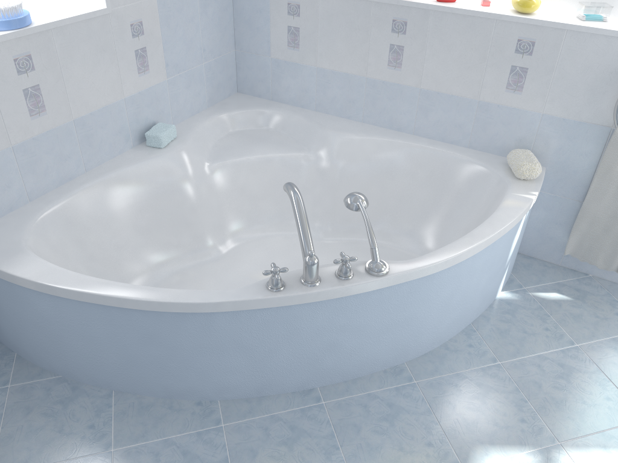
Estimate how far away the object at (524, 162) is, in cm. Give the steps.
Edge pixels: (508, 164), (540, 164)
Physical span ≈ 13.1 cm
Span in pixels = 540 - 508 = 32 px
Focal length ≈ 540 px
Distance = focal length · physical span / span in pixels = 540 · 13.1 / 32 = 221.1 cm
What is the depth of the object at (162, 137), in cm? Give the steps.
Edge pixels: (144, 135), (176, 135)
Physical span ≈ 13.7 cm
Span in pixels = 176 - 144 = 32 px
Distance = focal length · physical span / span in pixels = 540 · 13.7 / 32 = 231.2 cm
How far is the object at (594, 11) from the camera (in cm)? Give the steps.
Edge pixels: (578, 10), (610, 12)
Physical span ≈ 11.9 cm
Span in pixels = √((610 - 578)² + (12 - 10)²) = 32 px
Distance = focal length · physical span / span in pixels = 540 · 11.9 / 32 = 200.8 cm
